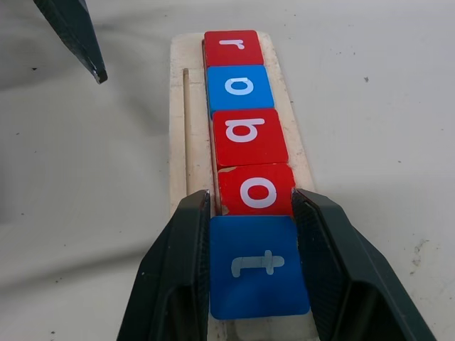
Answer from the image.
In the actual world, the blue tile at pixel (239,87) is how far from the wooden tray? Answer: approximately 1.8 inches
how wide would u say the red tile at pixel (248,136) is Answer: approximately 1.2 inches
